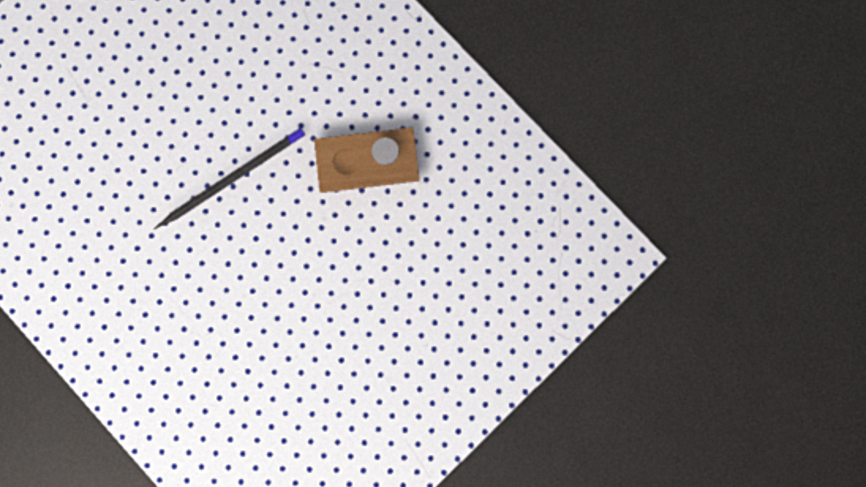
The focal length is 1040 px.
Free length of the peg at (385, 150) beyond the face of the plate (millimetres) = 7 mm
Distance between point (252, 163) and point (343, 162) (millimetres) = 71 mm
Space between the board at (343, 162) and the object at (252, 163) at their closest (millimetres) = 9 mm
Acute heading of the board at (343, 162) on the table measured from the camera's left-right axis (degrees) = 7°
